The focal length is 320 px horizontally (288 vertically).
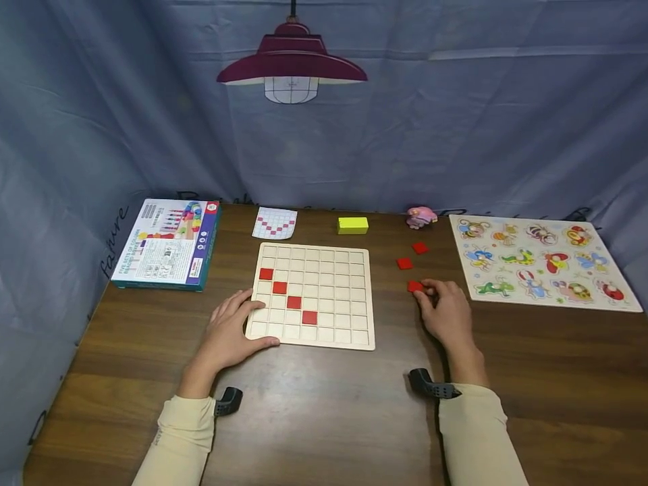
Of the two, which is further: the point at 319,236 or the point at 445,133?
the point at 319,236

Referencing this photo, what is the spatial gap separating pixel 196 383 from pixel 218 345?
2.58 inches

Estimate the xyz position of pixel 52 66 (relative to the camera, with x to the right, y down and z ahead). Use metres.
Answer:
(-0.364, -0.265, 0.380)

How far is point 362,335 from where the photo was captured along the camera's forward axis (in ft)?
1.869

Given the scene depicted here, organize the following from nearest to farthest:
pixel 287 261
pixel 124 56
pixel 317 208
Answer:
pixel 124 56
pixel 287 261
pixel 317 208

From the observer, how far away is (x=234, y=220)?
2.293 feet

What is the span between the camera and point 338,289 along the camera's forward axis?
61.7cm

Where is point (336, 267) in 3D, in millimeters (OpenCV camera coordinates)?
(24, 54, 647)

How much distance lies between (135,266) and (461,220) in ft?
2.276

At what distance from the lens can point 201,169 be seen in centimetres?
62.9

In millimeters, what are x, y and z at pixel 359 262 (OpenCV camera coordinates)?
(69, 44, 659)

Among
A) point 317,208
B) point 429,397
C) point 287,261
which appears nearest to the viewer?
point 429,397

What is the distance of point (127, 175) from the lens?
1.997 feet

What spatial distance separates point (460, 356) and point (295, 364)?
25.8cm

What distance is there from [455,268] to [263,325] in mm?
399

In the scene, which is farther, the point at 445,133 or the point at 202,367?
the point at 445,133

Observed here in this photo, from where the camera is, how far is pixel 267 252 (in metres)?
0.652

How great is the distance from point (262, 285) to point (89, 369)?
331 mm

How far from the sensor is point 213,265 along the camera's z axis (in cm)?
62.4

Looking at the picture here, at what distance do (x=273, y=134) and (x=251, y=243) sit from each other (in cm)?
25.4

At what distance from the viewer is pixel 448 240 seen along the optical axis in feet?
2.360

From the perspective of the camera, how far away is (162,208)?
2.121ft

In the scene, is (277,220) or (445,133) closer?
(445,133)
